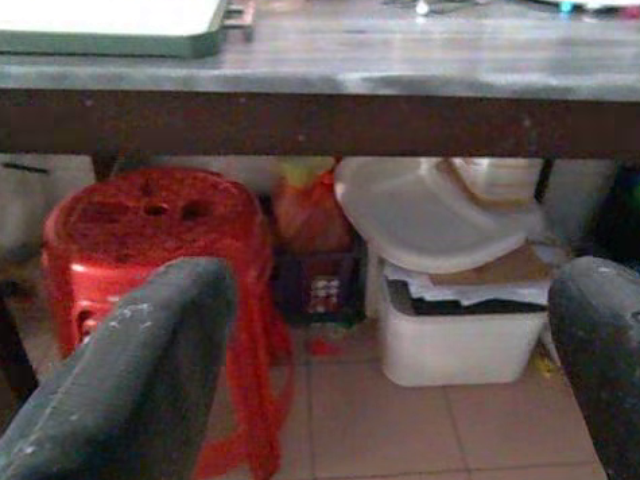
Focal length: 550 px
From where the picture was taken, point 411,14 is about 76.0cm away.
From where the picture was taken, point 493,215 is about 108.7cm away.
From where the picture was taken, point 276,15 is about 72.1cm away.
From where the picture was taken, point 208,182 is about 85.0cm away.
From where the picture was taken, point 166,16 is about 58.1cm away.
From where the picture was taken, point 466,163 is about 118.4cm away.
From the lens, point 209,325 is about 8.6cm away.
